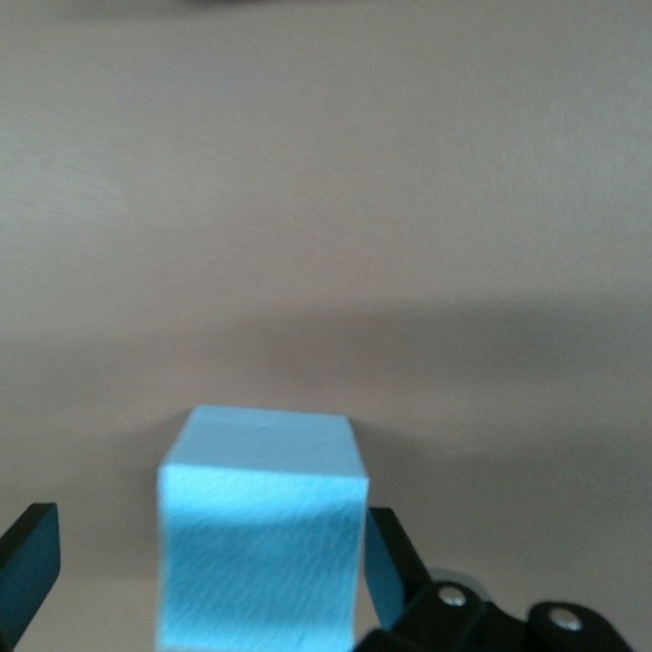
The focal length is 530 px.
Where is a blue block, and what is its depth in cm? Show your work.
Location: (262, 488)
Edge pixels: (160, 526), (361, 533)
Size in pixels = sqrt((361 - 160)^2 + (533 - 526)^2) = 201 px
Real size ≈ 5.6 cm
Depth = focal length * real size / size in pixels = 530 * 5.6 / 201 = 14.8 cm
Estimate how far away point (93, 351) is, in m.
0.204
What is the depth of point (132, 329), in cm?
20.2
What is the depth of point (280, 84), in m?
0.185
